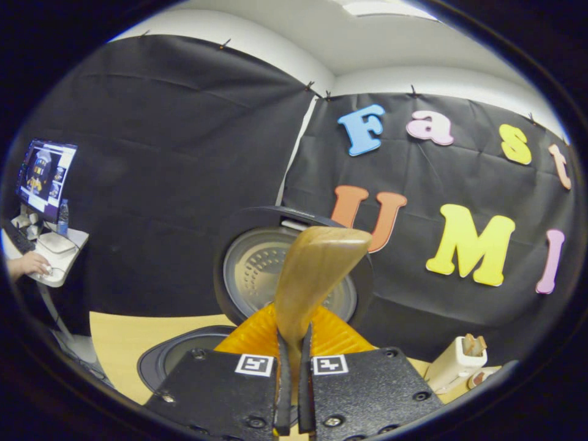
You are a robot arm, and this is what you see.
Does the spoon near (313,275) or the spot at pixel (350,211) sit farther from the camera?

spot at pixel (350,211)

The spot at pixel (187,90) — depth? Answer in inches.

28.4

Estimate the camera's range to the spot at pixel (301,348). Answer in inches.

3.4

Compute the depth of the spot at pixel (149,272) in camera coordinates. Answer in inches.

30.6

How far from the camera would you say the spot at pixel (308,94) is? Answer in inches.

42.9

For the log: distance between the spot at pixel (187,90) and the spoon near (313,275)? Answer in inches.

47.1

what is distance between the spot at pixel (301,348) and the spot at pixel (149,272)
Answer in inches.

40.7

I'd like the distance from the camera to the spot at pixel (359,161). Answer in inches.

34.0

